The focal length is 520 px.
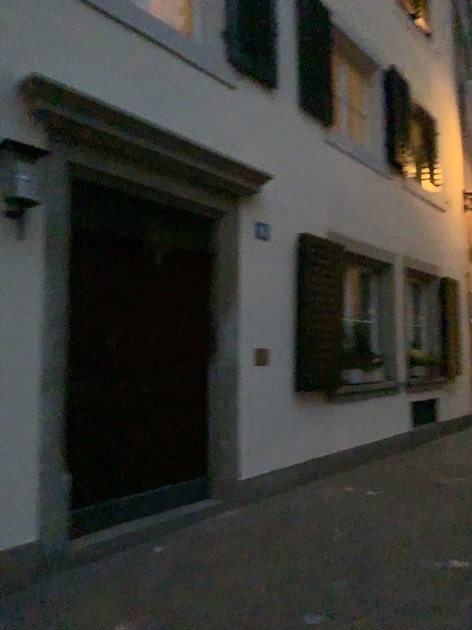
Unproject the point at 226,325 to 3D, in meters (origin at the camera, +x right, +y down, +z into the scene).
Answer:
(-0.07, 0.14, 4.32)

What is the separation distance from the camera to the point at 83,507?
3350 mm

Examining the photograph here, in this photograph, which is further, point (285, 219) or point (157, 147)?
point (285, 219)

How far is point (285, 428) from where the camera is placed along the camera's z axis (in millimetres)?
4723

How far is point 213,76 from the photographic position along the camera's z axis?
167 inches

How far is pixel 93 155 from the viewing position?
330 cm

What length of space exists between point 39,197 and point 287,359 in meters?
2.58

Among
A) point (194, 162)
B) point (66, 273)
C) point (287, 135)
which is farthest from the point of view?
point (287, 135)

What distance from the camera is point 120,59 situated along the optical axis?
3576mm

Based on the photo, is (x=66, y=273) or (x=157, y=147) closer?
(x=66, y=273)

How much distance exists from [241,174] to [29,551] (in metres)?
3.05

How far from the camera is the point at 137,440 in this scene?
3.76 m

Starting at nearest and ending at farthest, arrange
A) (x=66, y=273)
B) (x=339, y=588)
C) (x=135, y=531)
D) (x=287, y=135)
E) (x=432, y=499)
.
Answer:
(x=339, y=588) < (x=66, y=273) < (x=135, y=531) < (x=432, y=499) < (x=287, y=135)

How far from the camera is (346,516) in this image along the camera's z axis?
405 cm

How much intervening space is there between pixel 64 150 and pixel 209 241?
149 cm

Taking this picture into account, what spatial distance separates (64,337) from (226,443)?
1682 mm

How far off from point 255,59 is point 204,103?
820 mm

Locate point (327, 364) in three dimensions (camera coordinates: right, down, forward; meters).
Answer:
(0.86, 0.52, 4.88)

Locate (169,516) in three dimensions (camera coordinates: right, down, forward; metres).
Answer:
(-0.47, 1.50, 3.77)

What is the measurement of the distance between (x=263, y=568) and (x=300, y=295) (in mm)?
2434

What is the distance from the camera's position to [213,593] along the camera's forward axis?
112 inches

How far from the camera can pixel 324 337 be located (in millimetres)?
4879

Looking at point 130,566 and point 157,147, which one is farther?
point 157,147
